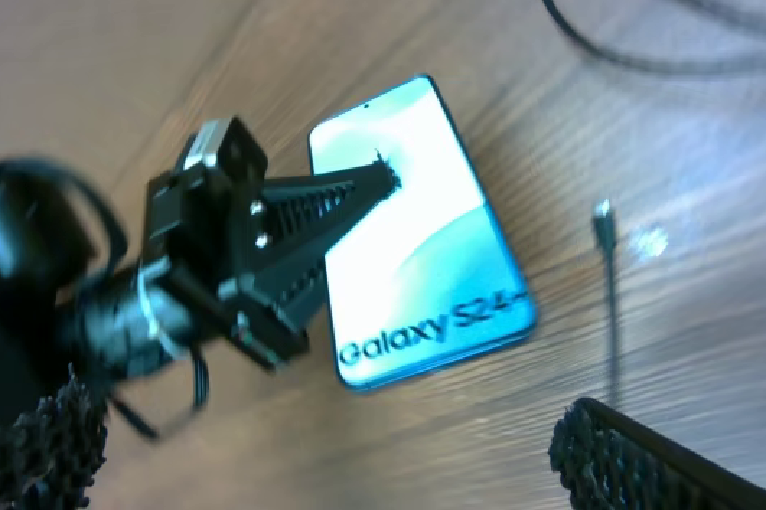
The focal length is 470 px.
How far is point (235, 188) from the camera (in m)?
0.23
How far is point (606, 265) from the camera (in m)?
0.29
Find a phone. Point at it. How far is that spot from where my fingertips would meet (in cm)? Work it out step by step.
Where the fingertips would meet: pixel (339, 420), depth ≈ 9.5 cm
Phone: pixel (433, 306), depth ≈ 17.6 cm
Ahead = object depth - fingertip depth = 17.6 - 9.5 = 8.1 cm
Right of the fingertips ≈ 3.5 cm
Down from the fingertips ≈ -1.3 cm
Total distance = √(ahead² + right² + down²) = √(8.1² + 3.5² + (-1.3)²) = 8.9 cm
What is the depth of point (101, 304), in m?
0.22
